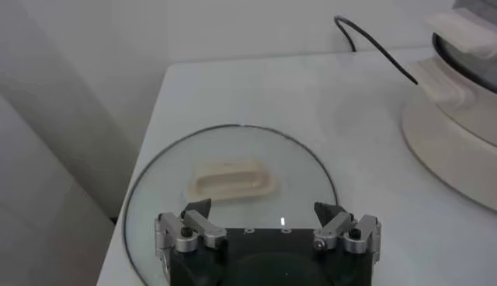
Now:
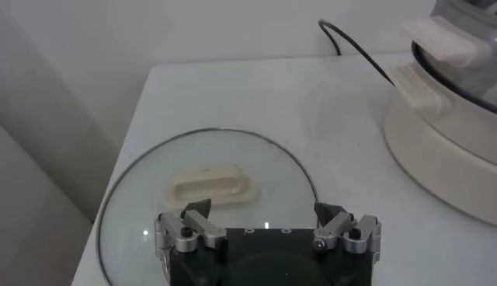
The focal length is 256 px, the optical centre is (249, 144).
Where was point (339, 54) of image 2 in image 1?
[355, 51]
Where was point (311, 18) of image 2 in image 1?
[325, 14]
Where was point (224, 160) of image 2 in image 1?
[242, 155]
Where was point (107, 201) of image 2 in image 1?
[131, 194]
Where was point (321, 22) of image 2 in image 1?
[336, 18]
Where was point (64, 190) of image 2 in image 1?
[85, 187]
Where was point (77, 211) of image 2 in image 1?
[97, 207]
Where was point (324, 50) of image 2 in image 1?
[339, 46]
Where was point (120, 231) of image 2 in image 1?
[145, 223]
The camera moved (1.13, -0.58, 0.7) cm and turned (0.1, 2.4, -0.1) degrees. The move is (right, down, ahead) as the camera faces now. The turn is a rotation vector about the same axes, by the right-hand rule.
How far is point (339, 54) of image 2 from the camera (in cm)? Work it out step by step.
Match in image 1: (355, 51)
Lens distortion: small
Without the rotation = (355, 51) rotated by (-0.1, -2.4, 0.1) degrees = (343, 53)
Parallax in x = 343 − 339 = 4 px, too small to triangulate
Depth ≈ 60.7 cm
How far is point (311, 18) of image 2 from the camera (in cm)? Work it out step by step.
Match in image 1: (325, 14)
Lens distortion: small
Without the rotation = (325, 14) rotated by (-0.1, -2.4, 0.1) degrees = (314, 16)
Parallax in x = 314 − 311 = 3 px, too small to triangulate
Depth ≈ 54.7 cm
